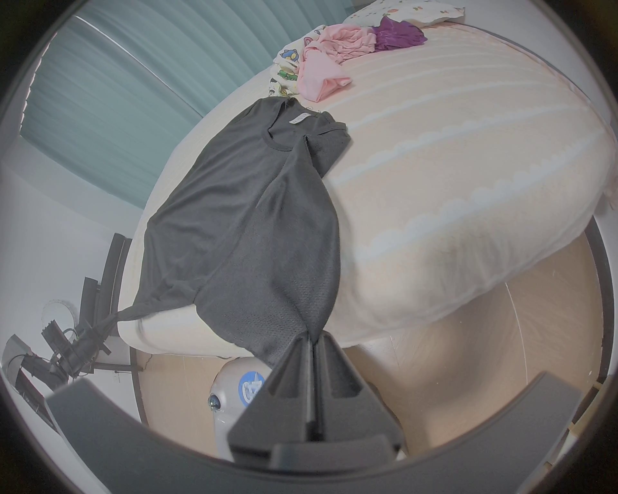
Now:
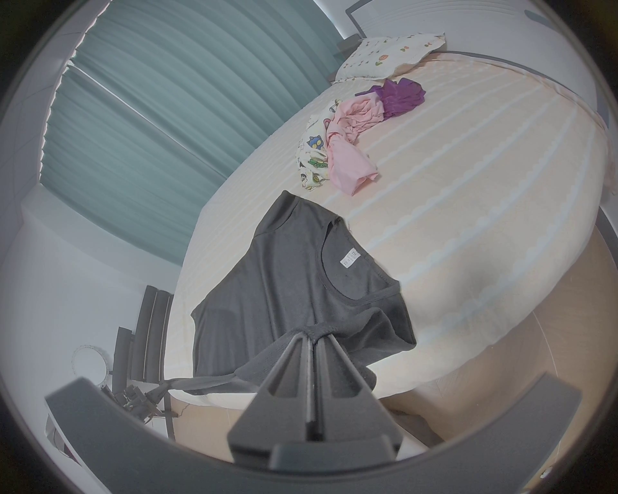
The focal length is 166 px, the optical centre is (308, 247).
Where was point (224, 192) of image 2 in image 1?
[198, 127]
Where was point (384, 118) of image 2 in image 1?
[375, 49]
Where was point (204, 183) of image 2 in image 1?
[180, 122]
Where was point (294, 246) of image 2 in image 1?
[240, 153]
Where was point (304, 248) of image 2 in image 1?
[250, 153]
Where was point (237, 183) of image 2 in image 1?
[211, 116]
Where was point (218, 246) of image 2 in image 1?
[176, 175]
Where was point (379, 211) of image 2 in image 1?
[343, 111]
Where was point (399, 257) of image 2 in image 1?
[356, 148]
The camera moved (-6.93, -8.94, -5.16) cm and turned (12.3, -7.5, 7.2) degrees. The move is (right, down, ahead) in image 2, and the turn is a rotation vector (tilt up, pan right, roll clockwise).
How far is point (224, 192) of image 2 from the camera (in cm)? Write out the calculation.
Same point in image 1: (198, 127)
Lens distortion: too large to triangulate
Depth by eye ≈ 105.6 cm
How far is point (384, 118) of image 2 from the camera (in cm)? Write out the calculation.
Same point in image 1: (375, 49)
Lens distortion: too large to triangulate
Depth by eye ≈ 36.9 cm
